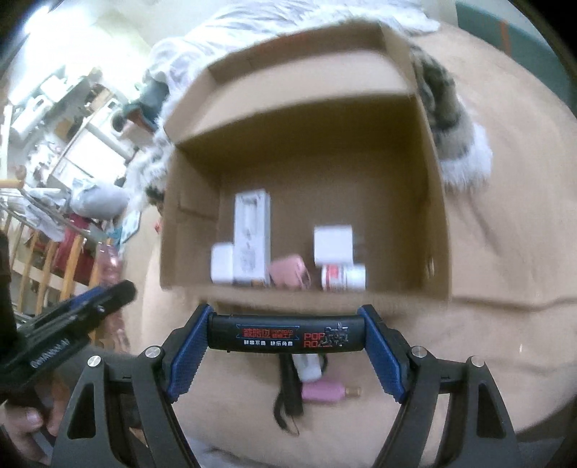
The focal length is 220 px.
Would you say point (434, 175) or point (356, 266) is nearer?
point (434, 175)

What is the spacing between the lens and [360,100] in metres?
0.16

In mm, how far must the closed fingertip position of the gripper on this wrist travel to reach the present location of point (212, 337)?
49

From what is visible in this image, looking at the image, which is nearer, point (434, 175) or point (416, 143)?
point (434, 175)

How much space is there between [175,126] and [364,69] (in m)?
0.24

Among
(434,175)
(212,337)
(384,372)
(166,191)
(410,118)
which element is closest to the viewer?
(384,372)

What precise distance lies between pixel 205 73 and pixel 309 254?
1.129ft

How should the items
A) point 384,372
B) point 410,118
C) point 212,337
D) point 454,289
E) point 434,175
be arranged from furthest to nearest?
1. point 454,289
2. point 410,118
3. point 434,175
4. point 212,337
5. point 384,372

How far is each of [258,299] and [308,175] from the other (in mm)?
170

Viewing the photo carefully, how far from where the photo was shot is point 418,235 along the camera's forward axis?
212 millimetres

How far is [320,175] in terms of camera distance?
268 mm

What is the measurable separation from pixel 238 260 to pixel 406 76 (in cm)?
28.9

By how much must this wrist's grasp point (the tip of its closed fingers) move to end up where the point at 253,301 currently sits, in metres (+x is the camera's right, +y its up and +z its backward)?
(-0.031, -0.009, -0.059)

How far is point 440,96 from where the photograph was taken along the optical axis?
0.20m

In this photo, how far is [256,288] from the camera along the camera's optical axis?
257mm

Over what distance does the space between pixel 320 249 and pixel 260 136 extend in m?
0.15

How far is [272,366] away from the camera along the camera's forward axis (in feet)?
0.76

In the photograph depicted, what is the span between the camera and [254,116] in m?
0.19

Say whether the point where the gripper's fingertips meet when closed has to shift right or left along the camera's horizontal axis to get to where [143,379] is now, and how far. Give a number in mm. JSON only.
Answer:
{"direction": "left", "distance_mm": 48}

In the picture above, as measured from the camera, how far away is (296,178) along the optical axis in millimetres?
279

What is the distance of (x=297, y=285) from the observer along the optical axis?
24.6cm

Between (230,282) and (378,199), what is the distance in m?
0.21

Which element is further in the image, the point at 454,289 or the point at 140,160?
the point at 140,160

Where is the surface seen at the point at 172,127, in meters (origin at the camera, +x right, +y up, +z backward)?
(-0.150, 0.160, -0.231)

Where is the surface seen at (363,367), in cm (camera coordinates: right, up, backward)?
(7.9, -12.3, -19.8)

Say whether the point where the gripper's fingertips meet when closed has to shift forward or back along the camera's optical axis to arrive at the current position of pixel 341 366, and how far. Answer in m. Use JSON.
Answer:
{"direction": "forward", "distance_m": 0.078}

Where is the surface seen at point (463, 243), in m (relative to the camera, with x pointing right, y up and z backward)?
(0.210, 0.007, -0.203)
